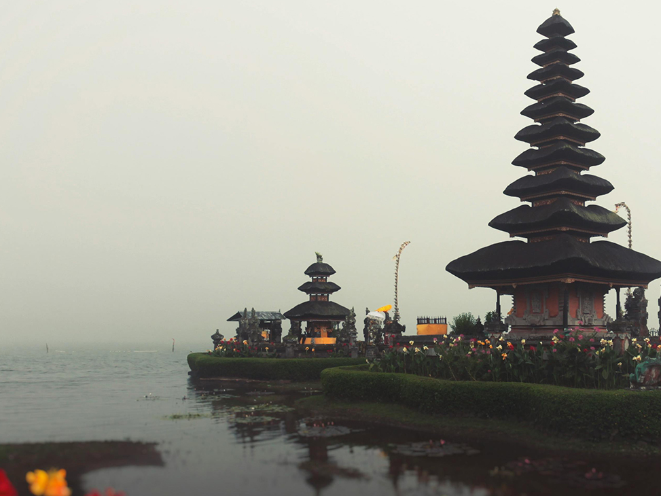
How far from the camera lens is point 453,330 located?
30947mm

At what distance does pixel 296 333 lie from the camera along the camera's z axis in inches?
1671

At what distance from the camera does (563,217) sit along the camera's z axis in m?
23.4

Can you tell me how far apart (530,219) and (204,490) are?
1761 cm

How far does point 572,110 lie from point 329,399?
15664 millimetres

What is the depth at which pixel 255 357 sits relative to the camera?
1491 inches

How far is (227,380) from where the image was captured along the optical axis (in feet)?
117

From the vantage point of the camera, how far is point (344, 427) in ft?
58.6

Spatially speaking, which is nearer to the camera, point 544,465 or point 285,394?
point 544,465

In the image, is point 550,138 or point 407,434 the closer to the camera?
point 407,434

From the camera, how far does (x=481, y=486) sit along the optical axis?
11111 mm

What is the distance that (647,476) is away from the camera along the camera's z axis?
11.8 meters

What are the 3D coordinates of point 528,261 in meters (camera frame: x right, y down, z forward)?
(7.42, 0.51, 23.07)

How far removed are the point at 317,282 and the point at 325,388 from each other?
68.9 feet

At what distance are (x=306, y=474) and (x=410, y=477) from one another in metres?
2.01

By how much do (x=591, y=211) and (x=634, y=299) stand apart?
155 inches

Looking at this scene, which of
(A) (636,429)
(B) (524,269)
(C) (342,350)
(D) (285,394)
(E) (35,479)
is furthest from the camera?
(C) (342,350)

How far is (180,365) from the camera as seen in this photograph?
65.6 metres

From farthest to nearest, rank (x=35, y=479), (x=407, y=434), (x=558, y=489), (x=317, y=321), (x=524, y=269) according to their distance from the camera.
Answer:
(x=317, y=321) → (x=524, y=269) → (x=407, y=434) → (x=558, y=489) → (x=35, y=479)

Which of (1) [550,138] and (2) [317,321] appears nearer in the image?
(1) [550,138]

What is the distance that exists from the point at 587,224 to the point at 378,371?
32.4 ft

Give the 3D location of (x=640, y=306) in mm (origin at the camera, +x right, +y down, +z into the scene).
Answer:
(12496, 2358, 24674)

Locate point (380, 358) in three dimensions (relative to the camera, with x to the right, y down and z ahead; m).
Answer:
(2.12, 4.60, 25.76)
